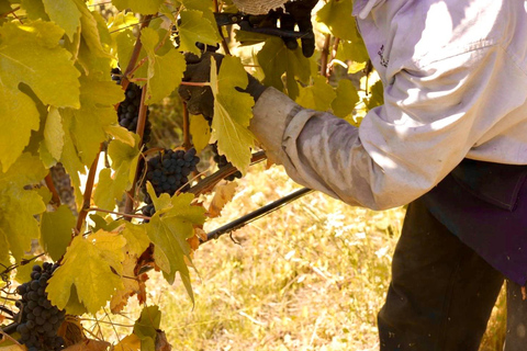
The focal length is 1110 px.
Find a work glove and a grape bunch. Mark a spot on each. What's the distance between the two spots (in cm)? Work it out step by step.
Work glove: pixel (204, 93), depth ≈ 180.5 cm
Grape bunch: pixel (131, 108), depth ≈ 184.2 cm
Offset in the image plane ≈ 12.6 cm
Depth offset = 184.2 − 180.5 = 3.7 cm
Total distance = √(offset in the image plane² + depth offset²) = √(12.6² + 3.7²) = 13.1 cm
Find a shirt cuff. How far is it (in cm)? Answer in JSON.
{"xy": [272, 122], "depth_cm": 181.0}
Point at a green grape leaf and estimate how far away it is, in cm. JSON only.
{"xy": [232, 112], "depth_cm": 172.0}
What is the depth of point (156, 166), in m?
1.784
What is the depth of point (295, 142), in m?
1.796
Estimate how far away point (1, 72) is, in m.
1.330
